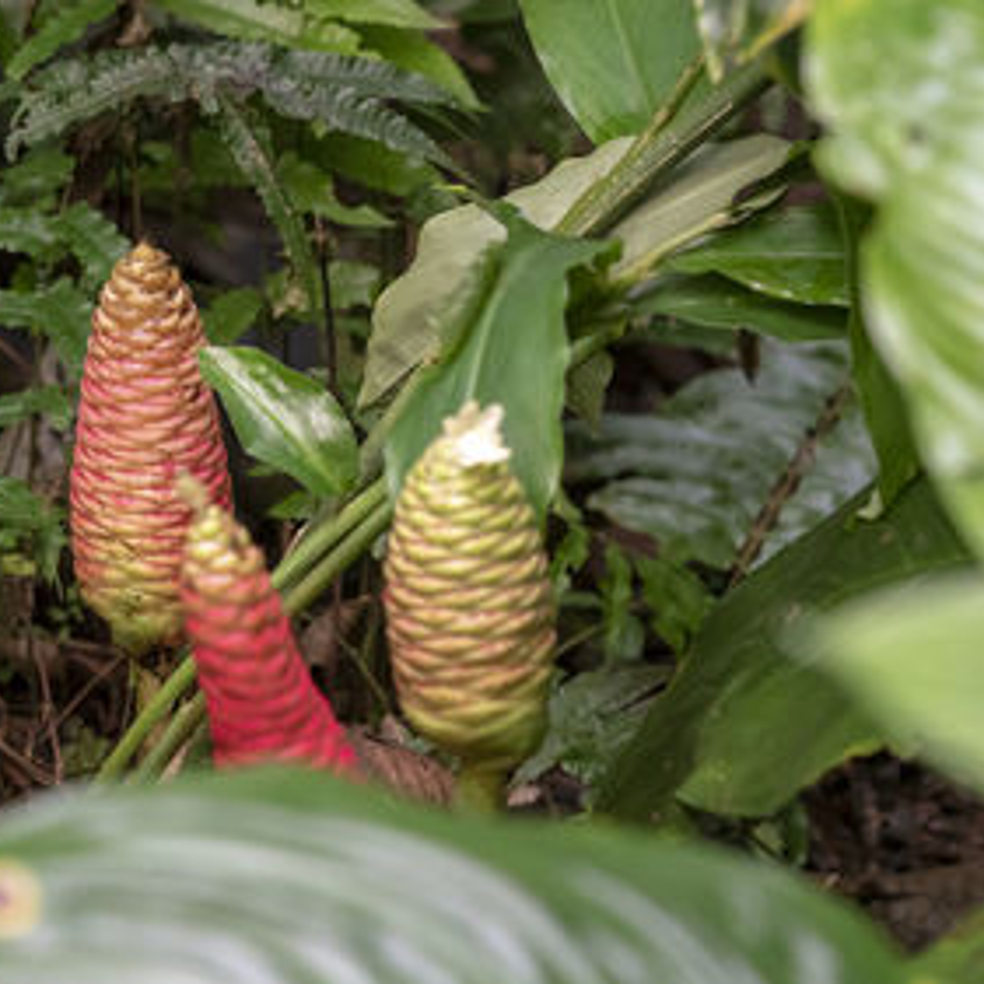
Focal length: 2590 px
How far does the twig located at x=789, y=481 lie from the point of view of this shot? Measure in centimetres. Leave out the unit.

104.8

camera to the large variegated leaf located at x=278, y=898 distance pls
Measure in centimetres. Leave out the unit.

47.4

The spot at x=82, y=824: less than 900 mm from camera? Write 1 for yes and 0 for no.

1

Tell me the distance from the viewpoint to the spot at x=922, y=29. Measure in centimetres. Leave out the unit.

54.8

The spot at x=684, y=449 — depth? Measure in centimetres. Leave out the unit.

108.0

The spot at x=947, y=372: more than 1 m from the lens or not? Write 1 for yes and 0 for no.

0

